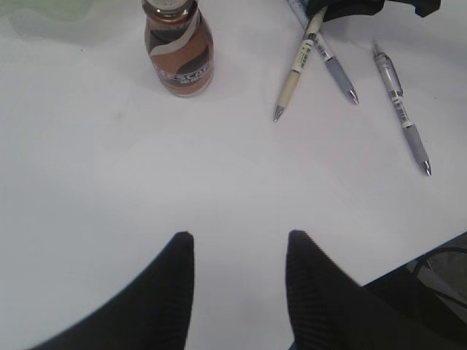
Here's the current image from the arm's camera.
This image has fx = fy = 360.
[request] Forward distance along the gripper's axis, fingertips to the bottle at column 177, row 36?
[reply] 180 mm forward.
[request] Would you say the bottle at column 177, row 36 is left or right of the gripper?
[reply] Left, no doubt.
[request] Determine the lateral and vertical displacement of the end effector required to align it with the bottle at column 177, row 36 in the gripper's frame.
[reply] The gripper should go 45 mm left and 65 mm up.
